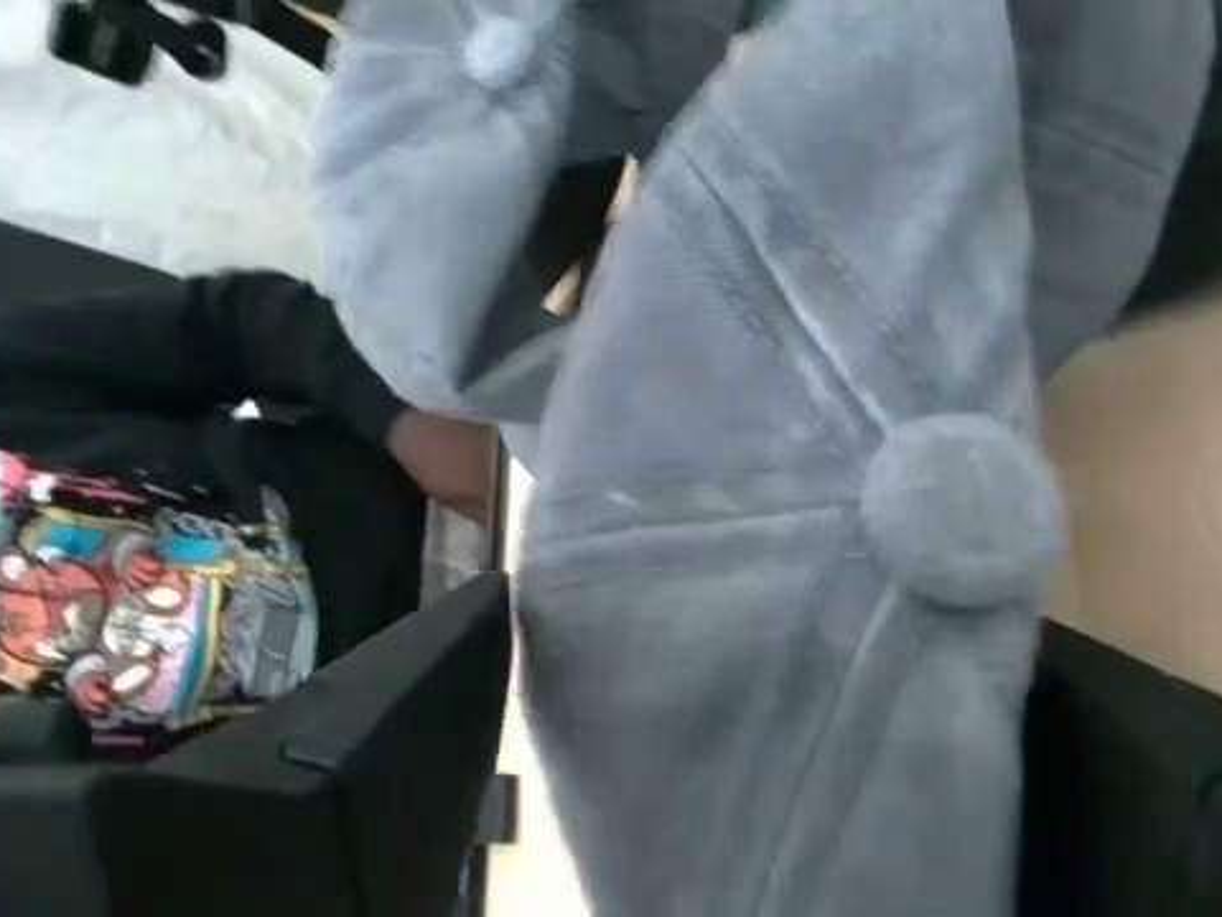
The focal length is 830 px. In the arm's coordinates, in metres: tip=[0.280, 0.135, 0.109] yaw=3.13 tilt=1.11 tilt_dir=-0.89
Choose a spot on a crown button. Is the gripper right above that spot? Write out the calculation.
Crown button: pixel (963, 513)
Where the gripper would land: (704, 604)
Gap right in the picture: about 0.041 m
Gap up in the picture: about 0.000 m
Picture right, in the arm's axes = (cos(yaw), sin(yaw)) = (cos(3.13), sin(3.13)) = (-1.000, 0.012)
Picture up, in the arm's axes = (-sin(yaw), cos(yaw)) = (-0.012, -1.000)
Move = gap right * picture right + gap up * picture up = 0.041 * (-1.000, 0.012) + 0.000 * (-0.012, -1.000) = (-0.041, 0.000) m
Goal = tip + move = (0.280, 0.135) + (-0.041, 0.000) = (0.239, 0.135) m
Length of the move = sqrt((-0.041)^2 + 0.000^2) = 0.041 m
Lined up (within 0.02 m)? 0.041 >= 0.02, so no
